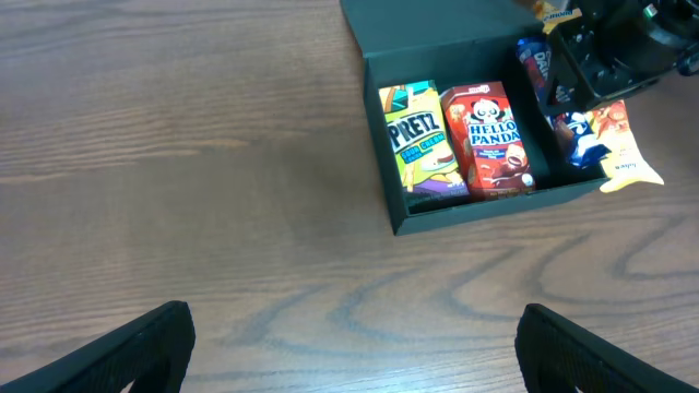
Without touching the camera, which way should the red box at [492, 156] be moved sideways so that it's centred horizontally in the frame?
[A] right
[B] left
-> B
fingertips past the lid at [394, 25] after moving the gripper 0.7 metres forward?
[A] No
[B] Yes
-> B
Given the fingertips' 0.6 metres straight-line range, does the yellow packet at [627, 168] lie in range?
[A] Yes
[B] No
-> A
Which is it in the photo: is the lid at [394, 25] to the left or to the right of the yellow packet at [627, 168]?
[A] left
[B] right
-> A
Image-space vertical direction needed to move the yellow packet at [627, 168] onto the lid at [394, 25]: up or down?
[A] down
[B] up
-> B
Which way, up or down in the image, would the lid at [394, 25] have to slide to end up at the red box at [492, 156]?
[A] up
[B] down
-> B
